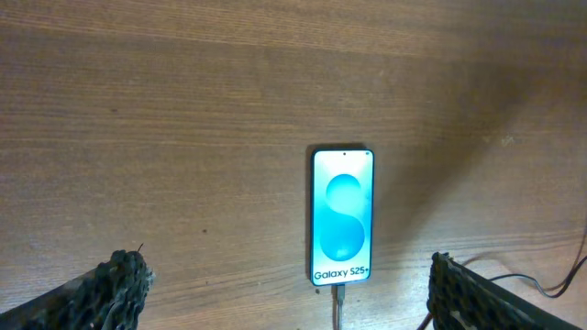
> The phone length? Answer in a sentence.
The object referred to as the phone is roughly 157 mm long.
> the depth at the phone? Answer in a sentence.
The range from the camera to the phone is 337 mm.
